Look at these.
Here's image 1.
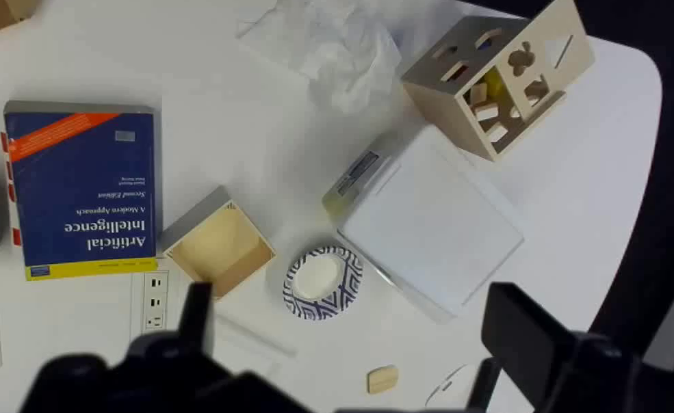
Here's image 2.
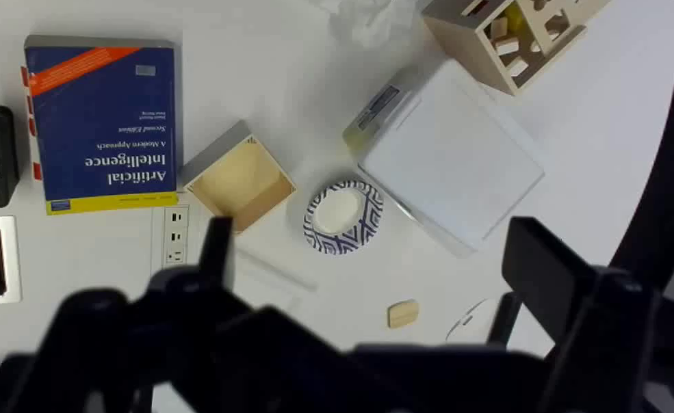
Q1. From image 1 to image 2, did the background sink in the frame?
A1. no

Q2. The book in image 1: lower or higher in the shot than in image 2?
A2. lower

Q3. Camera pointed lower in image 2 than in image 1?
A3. yes

